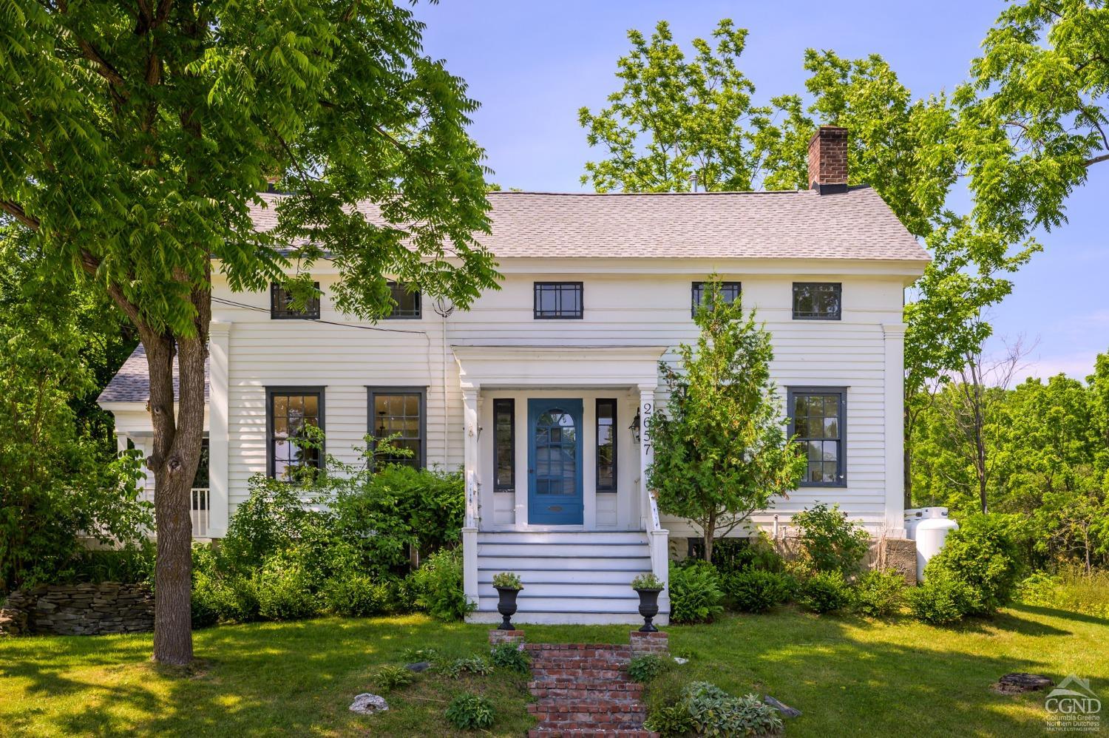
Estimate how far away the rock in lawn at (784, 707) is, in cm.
925.8
